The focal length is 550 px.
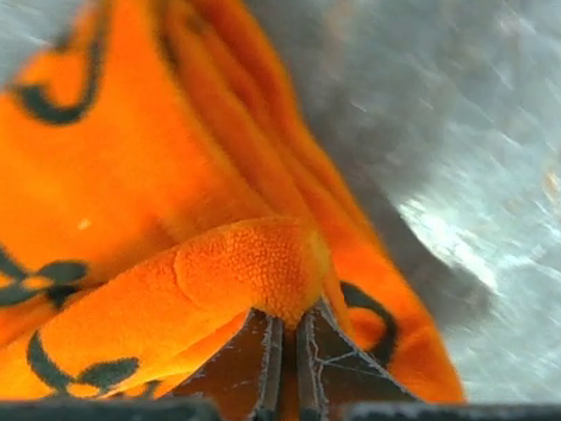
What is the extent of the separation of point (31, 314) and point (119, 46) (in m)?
0.107

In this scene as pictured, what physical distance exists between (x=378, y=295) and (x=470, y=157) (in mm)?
57

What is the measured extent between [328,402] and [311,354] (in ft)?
0.072

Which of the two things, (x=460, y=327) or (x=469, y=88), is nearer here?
(x=469, y=88)

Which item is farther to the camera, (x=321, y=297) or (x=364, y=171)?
(x=364, y=171)

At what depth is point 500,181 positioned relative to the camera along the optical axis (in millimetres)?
183

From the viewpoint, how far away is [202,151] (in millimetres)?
176

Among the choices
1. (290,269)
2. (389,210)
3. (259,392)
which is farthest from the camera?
(389,210)

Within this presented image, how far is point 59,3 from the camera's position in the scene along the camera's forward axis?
0.220 metres

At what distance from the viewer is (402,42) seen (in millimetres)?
177

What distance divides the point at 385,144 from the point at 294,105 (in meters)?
0.035

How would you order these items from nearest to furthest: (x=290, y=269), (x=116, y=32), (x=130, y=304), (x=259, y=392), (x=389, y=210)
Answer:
(x=259, y=392)
(x=290, y=269)
(x=130, y=304)
(x=116, y=32)
(x=389, y=210)

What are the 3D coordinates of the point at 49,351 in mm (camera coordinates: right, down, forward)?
(-72, 44, 170)

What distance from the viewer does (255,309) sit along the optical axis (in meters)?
0.125

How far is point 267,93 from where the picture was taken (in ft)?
0.626

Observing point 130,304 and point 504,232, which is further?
point 504,232

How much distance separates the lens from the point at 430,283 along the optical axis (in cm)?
20.9

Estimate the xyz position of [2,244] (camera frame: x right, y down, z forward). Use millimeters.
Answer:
(-105, 13, 208)

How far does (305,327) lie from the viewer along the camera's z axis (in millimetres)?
111

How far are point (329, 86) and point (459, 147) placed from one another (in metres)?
0.049

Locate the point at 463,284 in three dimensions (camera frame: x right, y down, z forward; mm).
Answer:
(70, 28, 204)

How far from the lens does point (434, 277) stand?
208 millimetres
